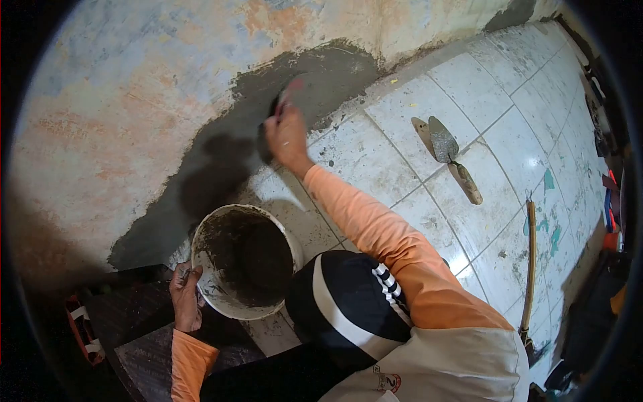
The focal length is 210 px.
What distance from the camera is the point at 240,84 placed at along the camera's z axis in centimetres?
32.0

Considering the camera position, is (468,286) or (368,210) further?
(468,286)

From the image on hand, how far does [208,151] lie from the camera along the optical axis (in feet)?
1.406

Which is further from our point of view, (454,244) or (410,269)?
(454,244)

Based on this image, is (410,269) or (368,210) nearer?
(410,269)

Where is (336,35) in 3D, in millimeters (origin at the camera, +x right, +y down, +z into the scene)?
(27, -363, 329)

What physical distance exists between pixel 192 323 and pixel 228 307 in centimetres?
9.5

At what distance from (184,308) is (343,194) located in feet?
1.271

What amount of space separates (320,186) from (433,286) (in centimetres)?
24.0

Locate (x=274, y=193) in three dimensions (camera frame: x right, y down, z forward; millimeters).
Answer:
(-153, -38, 644)

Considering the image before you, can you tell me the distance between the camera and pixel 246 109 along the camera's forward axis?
1.303ft

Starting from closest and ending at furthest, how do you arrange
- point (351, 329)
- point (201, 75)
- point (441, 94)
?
point (351, 329) → point (201, 75) → point (441, 94)

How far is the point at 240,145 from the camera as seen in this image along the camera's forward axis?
495mm

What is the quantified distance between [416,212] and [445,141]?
237 millimetres

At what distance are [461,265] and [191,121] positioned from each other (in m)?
0.780

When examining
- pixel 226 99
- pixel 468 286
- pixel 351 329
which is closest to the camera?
pixel 351 329

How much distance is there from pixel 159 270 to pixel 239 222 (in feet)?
2.471

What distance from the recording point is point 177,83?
0.225 meters

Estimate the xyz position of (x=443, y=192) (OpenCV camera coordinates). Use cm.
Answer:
(36.1, -3.9, 54.5)

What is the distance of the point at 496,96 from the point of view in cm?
50.4

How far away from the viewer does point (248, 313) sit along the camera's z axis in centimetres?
38.1

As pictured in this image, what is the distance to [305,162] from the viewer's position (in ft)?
1.192

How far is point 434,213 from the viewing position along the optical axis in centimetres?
54.9
